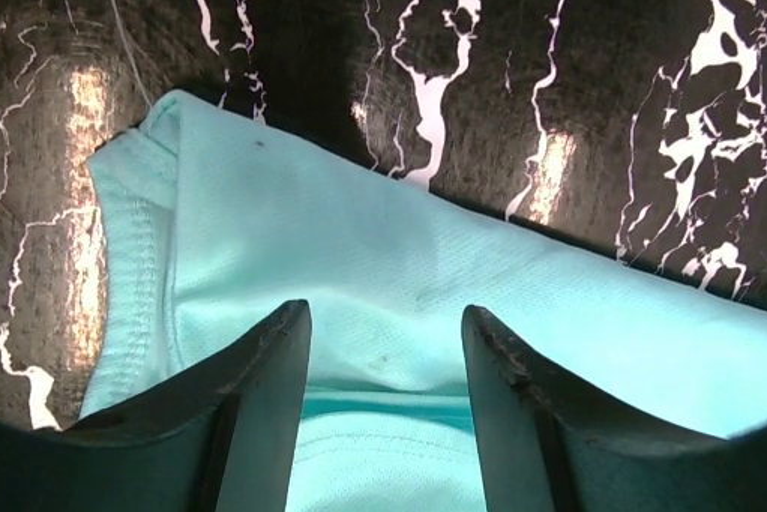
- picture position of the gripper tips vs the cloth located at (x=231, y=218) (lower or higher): Lower
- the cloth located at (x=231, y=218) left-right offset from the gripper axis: Left by 0.045 metres
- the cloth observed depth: 0.170 metres
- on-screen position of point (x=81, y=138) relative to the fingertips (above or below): Above
